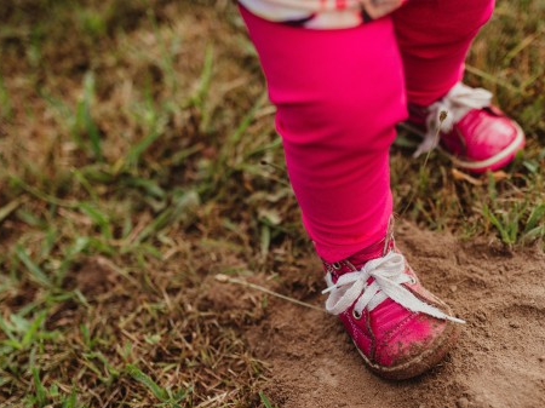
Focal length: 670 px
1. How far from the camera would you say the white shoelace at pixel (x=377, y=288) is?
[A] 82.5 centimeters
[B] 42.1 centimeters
[B]
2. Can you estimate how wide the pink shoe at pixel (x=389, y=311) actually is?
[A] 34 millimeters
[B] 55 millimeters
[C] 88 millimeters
[B]
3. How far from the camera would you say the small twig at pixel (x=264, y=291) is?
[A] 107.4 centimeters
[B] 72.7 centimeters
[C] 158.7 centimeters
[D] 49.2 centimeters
[D]
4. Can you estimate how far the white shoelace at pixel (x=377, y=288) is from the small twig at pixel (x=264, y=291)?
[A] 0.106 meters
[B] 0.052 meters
[A]
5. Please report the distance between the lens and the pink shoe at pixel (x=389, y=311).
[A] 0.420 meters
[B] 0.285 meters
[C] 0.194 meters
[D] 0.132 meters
[A]
